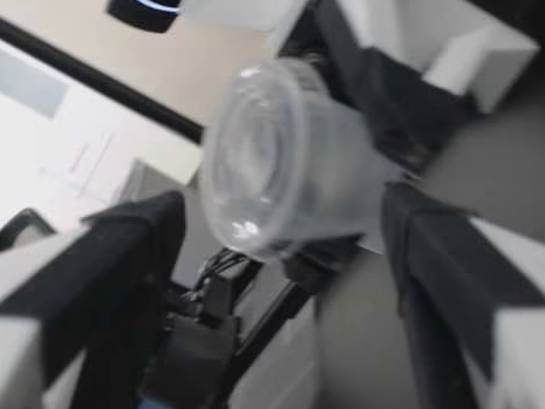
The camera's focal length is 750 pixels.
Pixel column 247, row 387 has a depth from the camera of seven hundred ninety millimetres.
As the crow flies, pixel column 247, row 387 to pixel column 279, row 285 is one hundred twenty-eight millimetres.
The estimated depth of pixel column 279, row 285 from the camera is eight hundred sixty-one millimetres.
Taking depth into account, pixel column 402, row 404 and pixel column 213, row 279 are five hundred twenty-three millimetres apart.
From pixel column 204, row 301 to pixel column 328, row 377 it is three hundred forty-two millimetres.
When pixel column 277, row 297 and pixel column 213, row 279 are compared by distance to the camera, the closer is pixel column 277, row 297.
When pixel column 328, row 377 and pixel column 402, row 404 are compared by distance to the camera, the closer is pixel column 402, row 404.
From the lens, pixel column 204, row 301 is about nine hundred thirty-one millimetres away.
